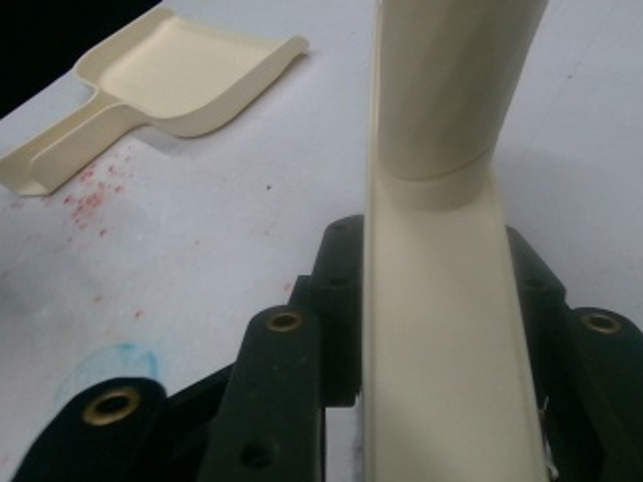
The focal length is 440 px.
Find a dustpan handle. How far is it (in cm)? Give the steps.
Pixel: (33, 171)
Opposite edges: (9, 188), (126, 104)
Apparent size = sqrt((126 - 9)^2 + (188 - 104)^2) = 144 px
Physical size ≈ 8.8 cm
Depth = focal length * physical size / apparent size = 440 * 8.8 / 144 = 26.9 cm
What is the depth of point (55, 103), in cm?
34.2
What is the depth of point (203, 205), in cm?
22.9
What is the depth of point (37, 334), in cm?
20.5
